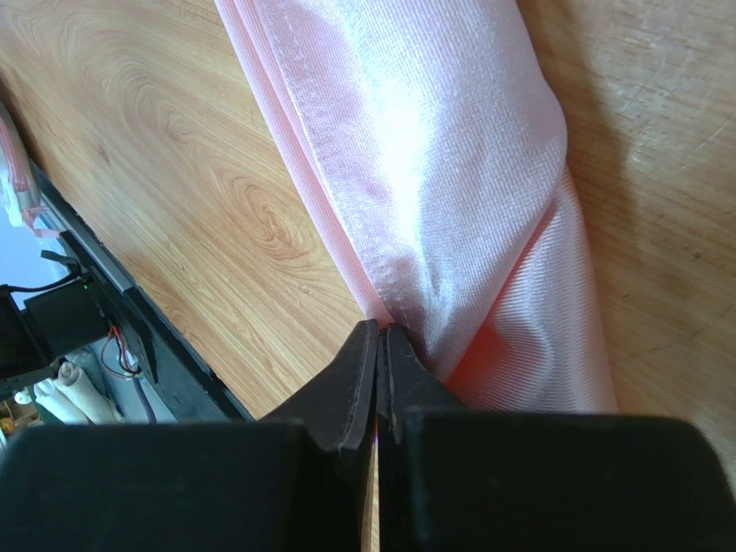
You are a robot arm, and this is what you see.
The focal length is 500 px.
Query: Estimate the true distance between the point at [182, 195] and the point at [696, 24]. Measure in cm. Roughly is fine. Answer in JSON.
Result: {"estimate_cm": 23}
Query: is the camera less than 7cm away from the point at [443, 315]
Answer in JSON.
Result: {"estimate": false}
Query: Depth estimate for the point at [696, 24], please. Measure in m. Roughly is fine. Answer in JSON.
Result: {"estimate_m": 0.07}
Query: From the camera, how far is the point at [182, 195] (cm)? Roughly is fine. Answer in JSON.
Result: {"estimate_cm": 25}
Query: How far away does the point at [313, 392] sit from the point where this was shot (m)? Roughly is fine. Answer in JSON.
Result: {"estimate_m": 0.09}
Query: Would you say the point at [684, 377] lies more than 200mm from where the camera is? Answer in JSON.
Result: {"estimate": false}
